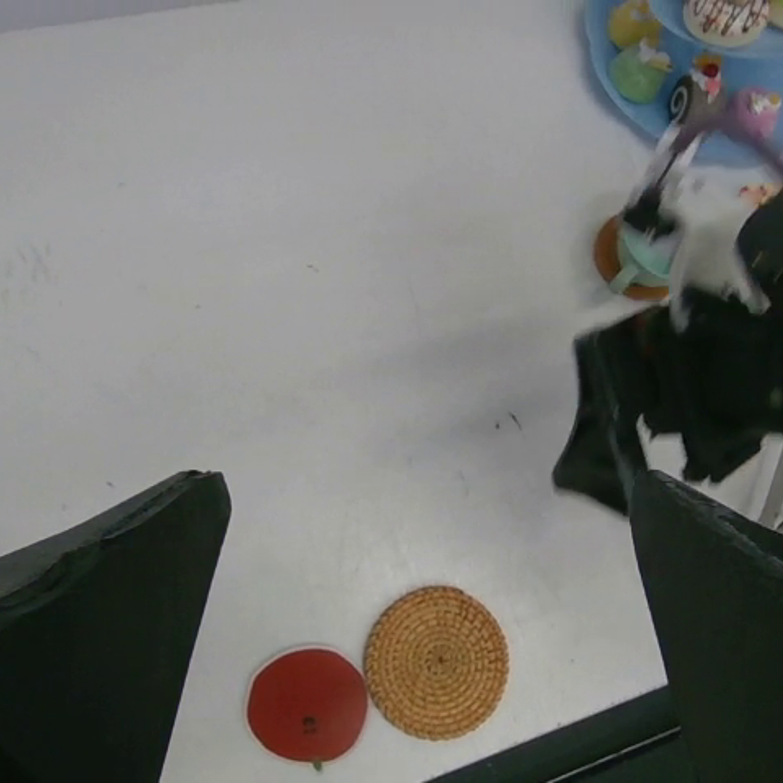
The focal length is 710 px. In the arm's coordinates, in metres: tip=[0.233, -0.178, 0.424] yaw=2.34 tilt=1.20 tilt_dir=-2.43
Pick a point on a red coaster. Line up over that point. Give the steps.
Red coaster: pixel (307, 694)
Going straight down, the gripper lands at: (346, 594)
Gap right in the picture ≈ -0.026 m
Gap up in the picture ≈ -0.070 m
Picture right, in the arm's axes = (cos(yaw), sin(yaw)) = (cos(2.34), sin(2.34)) = (-0.696, 0.718)
Picture up, in the arm's axes = (-sin(yaw), cos(yaw)) = (-0.718, -0.696)
Move = gap right * picture right + gap up * picture up = -0.026 * (-0.696, 0.718) + (-0.070) * (-0.718, -0.696) = (0.068, 0.030) m
Target = tip + move = (0.233, -0.178) + (0.068, 0.030) = (0.301, -0.148) m
Distance to move = sqrt(0.068^2 + 0.030^2) = 0.074 m
Lined up before the move (within 0.02 m)? 0.074 >= 0.02, so no
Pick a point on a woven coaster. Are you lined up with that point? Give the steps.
Woven coaster: pixel (437, 645)
Going straight down, the gripper lands at: (346, 594)
Gap right in the picture ≈ 0.069 m
Gap up in the picture ≈ -0.036 m
Picture right, in the arm's axes = (cos(yaw), sin(yaw)) = (cos(2.34), sin(2.34)) = (-0.696, 0.718)
Picture up, in the arm's axes = (-sin(yaw), cos(yaw)) = (-0.718, -0.696)
Move = gap right * picture right + gap up * picture up = 0.069 * (-0.696, 0.718) + (-0.036) * (-0.718, -0.696) = (-0.022, 0.075) m
Target = tip + move = (0.233, -0.178) + (-0.022, 0.075) = (0.211, -0.103) m
Distance to move = sqrt((-0.022)^2 + 0.075^2) = 0.078 m
Lined up (within 0.02 m)? 0.078 >= 0.02, so no
